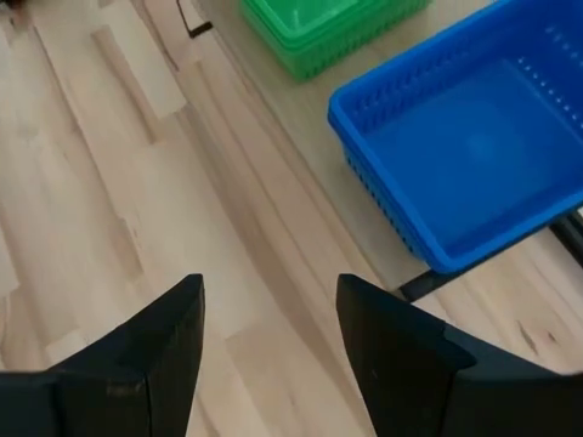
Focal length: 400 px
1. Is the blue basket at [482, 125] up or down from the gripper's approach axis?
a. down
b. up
b
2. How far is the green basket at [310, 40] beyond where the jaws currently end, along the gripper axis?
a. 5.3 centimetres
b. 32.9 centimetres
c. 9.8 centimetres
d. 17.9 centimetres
d
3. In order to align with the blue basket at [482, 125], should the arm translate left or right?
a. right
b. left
a
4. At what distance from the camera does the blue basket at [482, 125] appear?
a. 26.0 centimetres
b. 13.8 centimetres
a
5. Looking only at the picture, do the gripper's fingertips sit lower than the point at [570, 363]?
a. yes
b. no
b
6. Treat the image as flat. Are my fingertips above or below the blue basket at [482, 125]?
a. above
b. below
b
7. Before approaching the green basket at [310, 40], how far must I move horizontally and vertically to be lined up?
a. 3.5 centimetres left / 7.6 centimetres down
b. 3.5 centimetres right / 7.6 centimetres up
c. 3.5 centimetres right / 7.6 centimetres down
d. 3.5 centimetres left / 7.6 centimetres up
b
